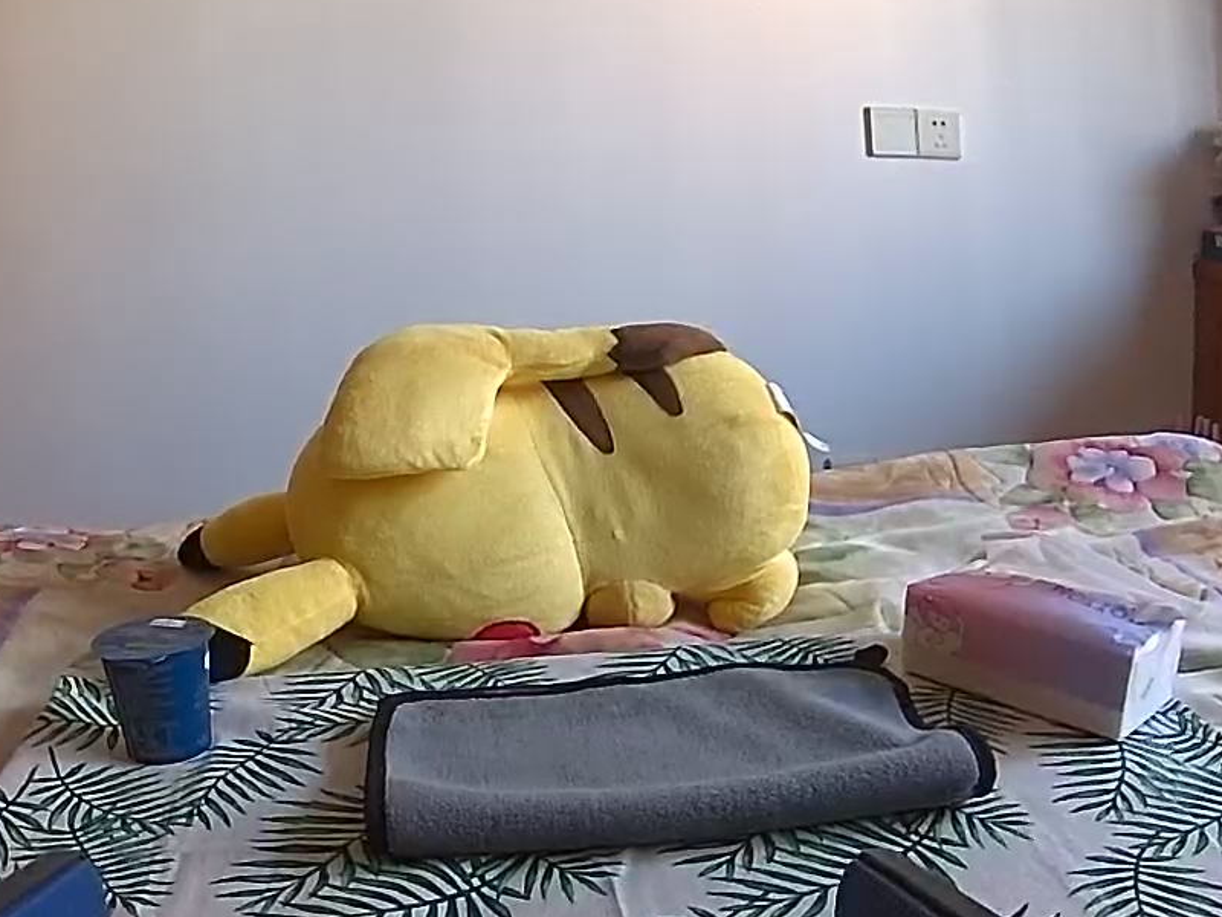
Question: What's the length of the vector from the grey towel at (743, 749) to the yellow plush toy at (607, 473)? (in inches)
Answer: 11.8

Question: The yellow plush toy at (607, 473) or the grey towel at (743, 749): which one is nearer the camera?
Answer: grey towel

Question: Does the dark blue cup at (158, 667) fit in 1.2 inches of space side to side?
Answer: nope

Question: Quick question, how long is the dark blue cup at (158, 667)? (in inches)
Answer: 3.1

